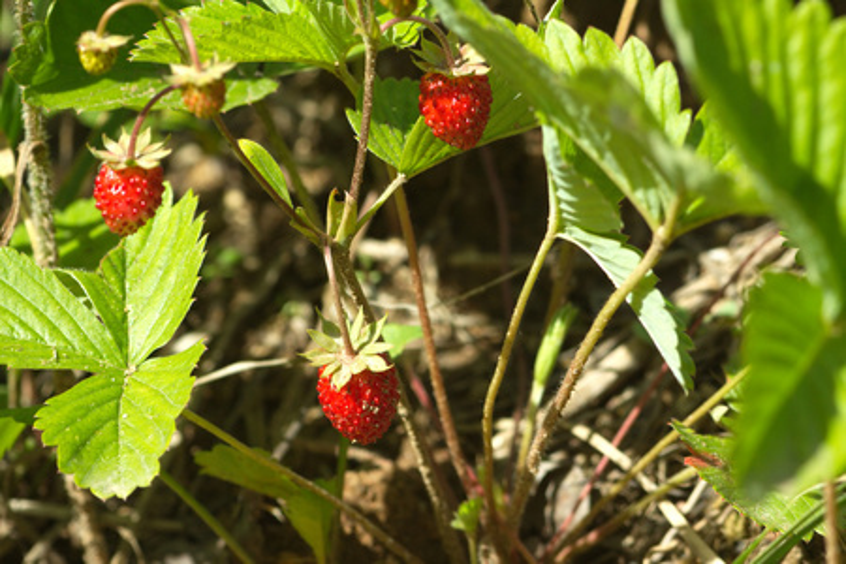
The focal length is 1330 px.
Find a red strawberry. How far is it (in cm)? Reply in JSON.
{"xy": [356, 380], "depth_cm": 19.3}
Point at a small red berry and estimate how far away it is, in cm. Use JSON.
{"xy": [128, 181], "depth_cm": 19.8}
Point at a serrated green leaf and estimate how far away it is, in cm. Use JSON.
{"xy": [160, 273], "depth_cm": 22.0}
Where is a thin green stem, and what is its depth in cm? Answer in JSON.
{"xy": [583, 358], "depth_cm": 19.6}
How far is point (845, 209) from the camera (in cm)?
14.8
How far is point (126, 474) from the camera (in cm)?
19.2
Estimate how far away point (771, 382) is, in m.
0.139
